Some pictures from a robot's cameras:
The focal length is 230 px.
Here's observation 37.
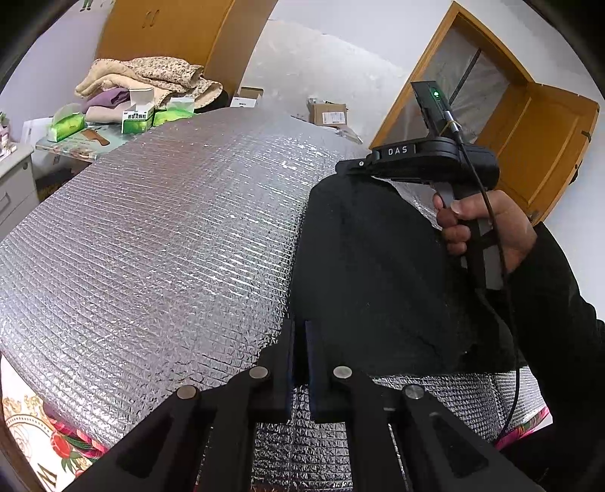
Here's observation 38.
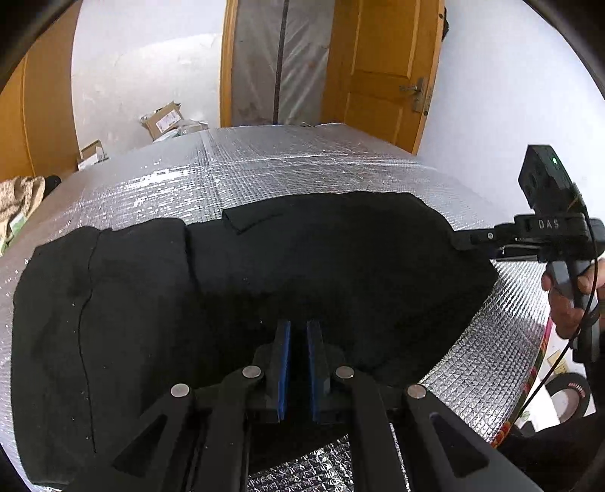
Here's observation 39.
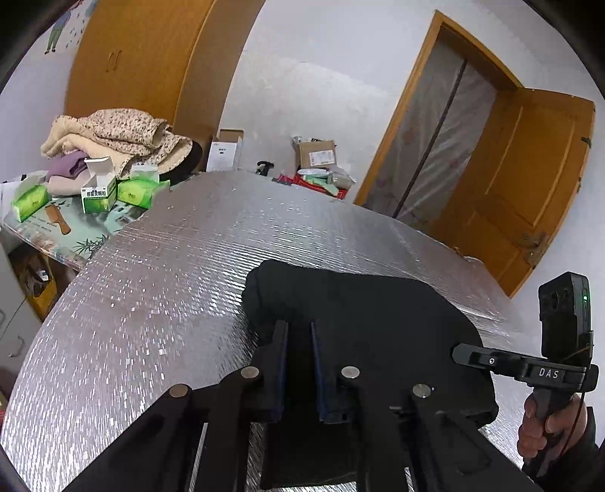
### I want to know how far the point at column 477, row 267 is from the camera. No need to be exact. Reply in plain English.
The depth of the point at column 477, row 267 is 61 cm.

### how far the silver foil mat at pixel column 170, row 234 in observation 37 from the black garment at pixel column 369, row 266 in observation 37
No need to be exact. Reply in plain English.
The segment joining the silver foil mat at pixel column 170, row 234 in observation 37 and the black garment at pixel column 369, row 266 in observation 37 has a length of 14 cm.

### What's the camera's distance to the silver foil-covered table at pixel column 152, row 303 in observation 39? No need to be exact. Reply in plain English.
The estimated depth of the silver foil-covered table at pixel column 152, row 303 in observation 39 from the camera is 18 cm.

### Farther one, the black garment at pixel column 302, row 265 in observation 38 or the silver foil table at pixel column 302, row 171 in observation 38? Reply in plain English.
Of the black garment at pixel column 302, row 265 in observation 38 and the silver foil table at pixel column 302, row 171 in observation 38, the more remote from the camera is the silver foil table.

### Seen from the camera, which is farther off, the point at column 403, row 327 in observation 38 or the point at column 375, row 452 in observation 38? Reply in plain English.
Of the point at column 403, row 327 in observation 38 and the point at column 375, row 452 in observation 38, the more remote from the camera is the point at column 403, row 327 in observation 38.

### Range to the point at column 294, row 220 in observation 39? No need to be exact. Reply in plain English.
The image puts the point at column 294, row 220 in observation 39 at a depth of 39 cm.

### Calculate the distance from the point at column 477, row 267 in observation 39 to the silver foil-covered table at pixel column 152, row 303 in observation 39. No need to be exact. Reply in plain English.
The 3D distance between the point at column 477, row 267 in observation 39 and the silver foil-covered table at pixel column 152, row 303 in observation 39 comes to 84 cm.

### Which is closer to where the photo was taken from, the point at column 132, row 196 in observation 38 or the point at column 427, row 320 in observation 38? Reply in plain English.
Of the point at column 132, row 196 in observation 38 and the point at column 427, row 320 in observation 38, the lower depth value goes to the point at column 427, row 320 in observation 38.

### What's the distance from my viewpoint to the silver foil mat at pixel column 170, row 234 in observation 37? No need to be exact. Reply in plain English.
The silver foil mat at pixel column 170, row 234 in observation 37 appears at a camera distance of 15 cm.

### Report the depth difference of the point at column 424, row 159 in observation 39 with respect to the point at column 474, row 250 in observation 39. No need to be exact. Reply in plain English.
The additional distance from the camera to the point at column 424, row 159 in observation 39, beyond the point at column 474, row 250 in observation 39, is 24 cm.

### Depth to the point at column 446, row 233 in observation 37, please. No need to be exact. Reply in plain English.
The distance from the camera to the point at column 446, row 233 in observation 37 is 19 cm.

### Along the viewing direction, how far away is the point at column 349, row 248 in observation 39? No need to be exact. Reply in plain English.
Measured from the camera, the point at column 349, row 248 in observation 39 is 37 cm away.

